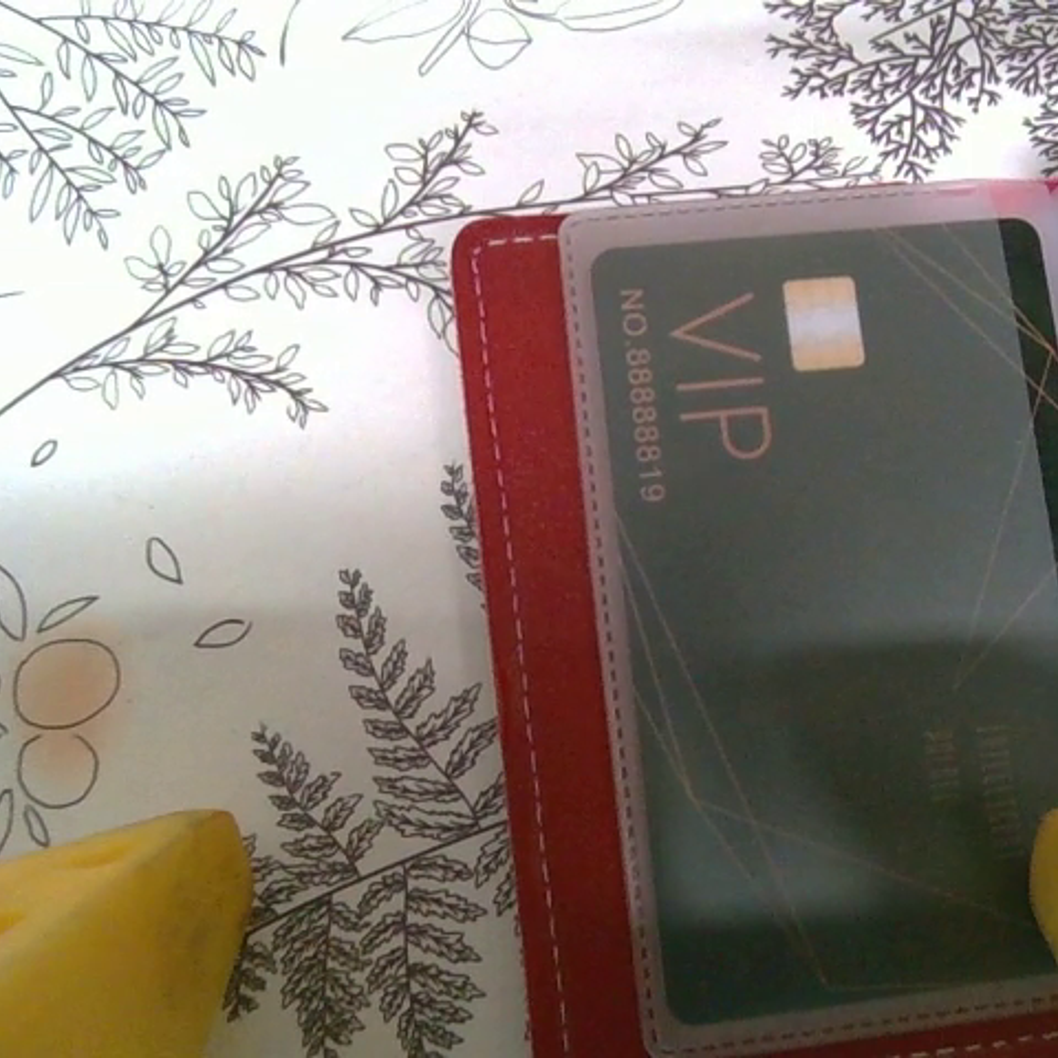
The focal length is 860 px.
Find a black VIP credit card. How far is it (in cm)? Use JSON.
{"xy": [860, 660], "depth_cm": 9.5}
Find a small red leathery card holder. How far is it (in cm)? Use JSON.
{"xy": [660, 953], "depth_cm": 9.1}
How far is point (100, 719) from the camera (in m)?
0.102
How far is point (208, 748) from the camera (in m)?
0.101
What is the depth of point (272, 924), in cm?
9.7
